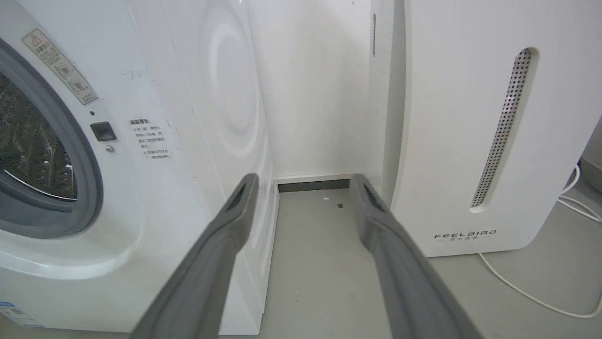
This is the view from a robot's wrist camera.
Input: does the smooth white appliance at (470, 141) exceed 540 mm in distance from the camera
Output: No.
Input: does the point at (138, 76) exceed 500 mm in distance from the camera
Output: No.
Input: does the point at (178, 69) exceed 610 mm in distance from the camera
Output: No.
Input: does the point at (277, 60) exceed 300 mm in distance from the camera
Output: Yes.
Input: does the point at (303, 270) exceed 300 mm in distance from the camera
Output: Yes.
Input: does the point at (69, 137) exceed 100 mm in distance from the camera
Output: Yes.
